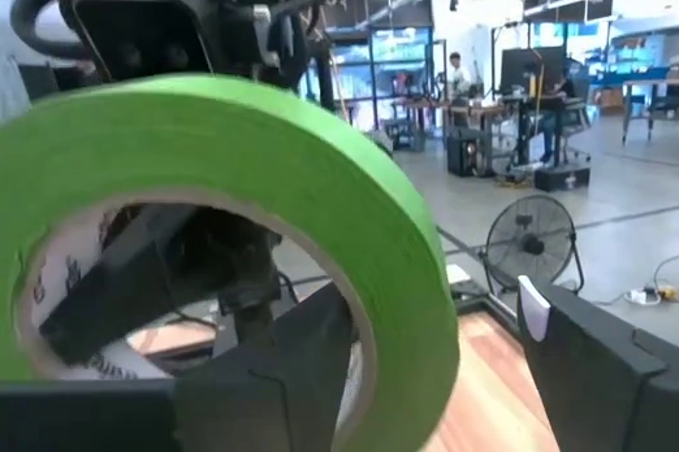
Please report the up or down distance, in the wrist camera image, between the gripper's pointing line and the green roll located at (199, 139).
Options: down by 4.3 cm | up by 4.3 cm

up by 4.3 cm

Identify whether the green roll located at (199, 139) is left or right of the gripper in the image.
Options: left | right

left

